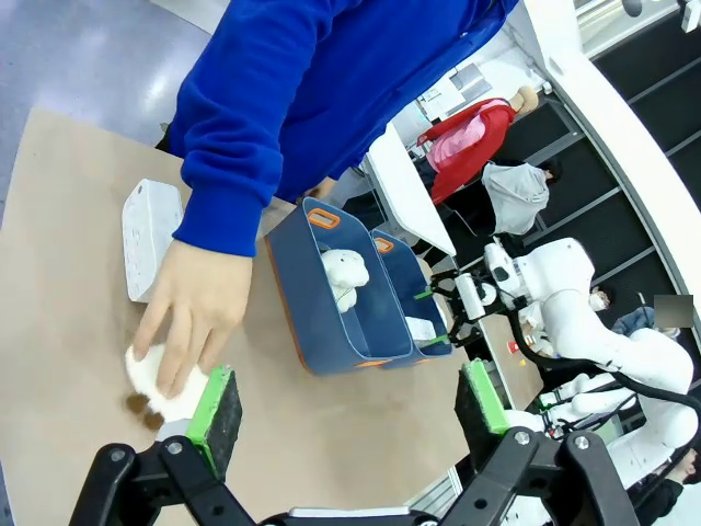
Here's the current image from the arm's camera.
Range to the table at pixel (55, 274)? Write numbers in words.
Three hundred twenty-seven millimetres
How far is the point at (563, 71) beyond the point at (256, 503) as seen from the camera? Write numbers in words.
Three thousand six hundred eighty-nine millimetres
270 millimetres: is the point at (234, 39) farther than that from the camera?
Yes
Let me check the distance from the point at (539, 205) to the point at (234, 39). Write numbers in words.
Three thousand five hundred nineteen millimetres
